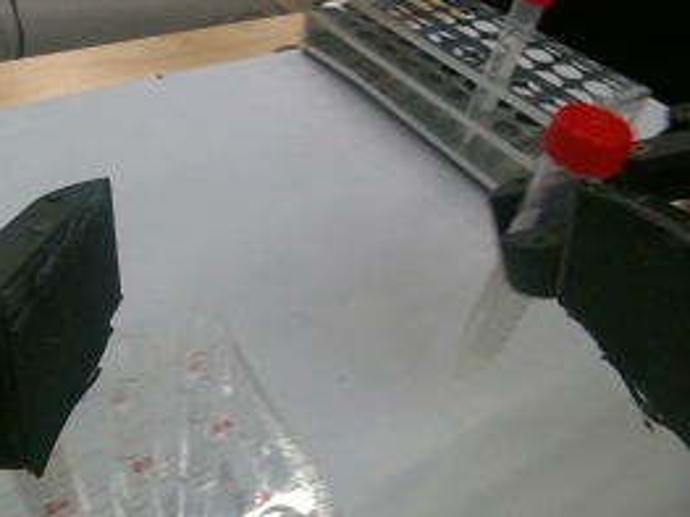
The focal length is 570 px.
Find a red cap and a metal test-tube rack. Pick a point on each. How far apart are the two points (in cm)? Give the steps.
Red cap: at (588, 140), depth ~ 14.5 cm
Metal test-tube rack: at (402, 32), depth ~ 40.1 cm
Gap across the image ~ 10.4 cm
Depth gap = 40.1 - 14.5 = 25.6 cm
Distance = sqrt(gap across the image**2 + depth gap**2) = sqrt(10.4**2 + 25.6**2) = 27.6 cm
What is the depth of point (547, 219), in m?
0.168
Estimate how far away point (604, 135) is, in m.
0.147
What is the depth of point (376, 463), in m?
0.240
